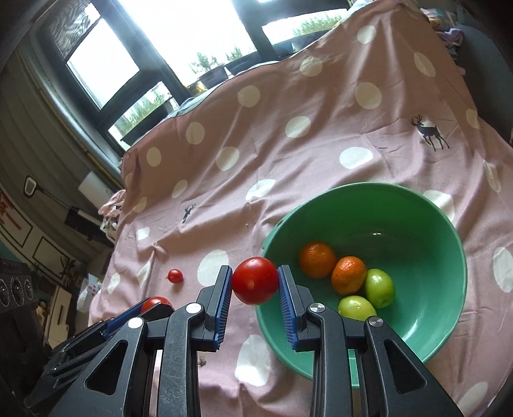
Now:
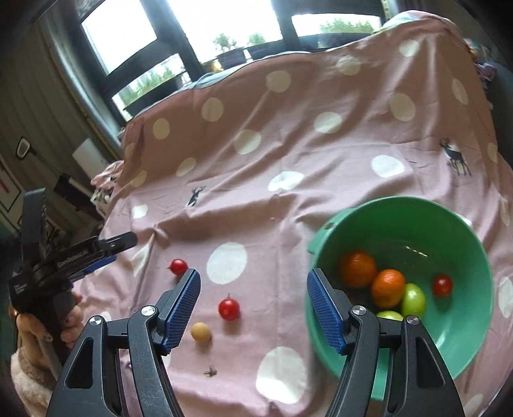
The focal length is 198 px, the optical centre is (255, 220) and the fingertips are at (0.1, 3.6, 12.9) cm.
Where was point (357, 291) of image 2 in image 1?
[318, 281]
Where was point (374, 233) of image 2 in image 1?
[330, 223]
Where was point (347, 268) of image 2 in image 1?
[304, 260]
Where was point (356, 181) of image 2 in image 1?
[324, 178]
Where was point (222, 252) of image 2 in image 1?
[209, 259]
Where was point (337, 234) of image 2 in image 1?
[288, 229]
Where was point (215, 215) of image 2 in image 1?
[201, 228]
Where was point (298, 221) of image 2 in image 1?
[264, 223]
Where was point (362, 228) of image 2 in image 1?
[316, 220]
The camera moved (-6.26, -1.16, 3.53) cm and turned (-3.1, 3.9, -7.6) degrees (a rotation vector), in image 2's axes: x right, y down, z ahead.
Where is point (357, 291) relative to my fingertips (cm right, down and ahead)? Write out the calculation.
In image 1: (318, 281)
Lens distortion: too large to triangulate
Depth ≈ 19.8 cm
Right of the camera ≈ 11.7 cm
Down from the camera ≈ 8.2 cm
Offset = (right, down, depth) - fingertips = (11.7, 8.2, 19.8) - (0.1, 3.6, 12.9) = (11.6, 4.6, 6.9) cm
Between the fingers? no
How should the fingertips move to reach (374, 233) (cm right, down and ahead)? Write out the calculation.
In image 1: (330, 223)
Lens distortion: too large to triangulate
Depth ≈ 20.2 cm
Right of the camera ≈ 13.8 cm
Down from the camera ≈ 1.5 cm
Offset = (right, down, depth) - fingertips = (13.8, 1.5, 20.2) - (0.1, 3.6, 12.9) = (13.7, -2.1, 7.3) cm
Between the fingers? no
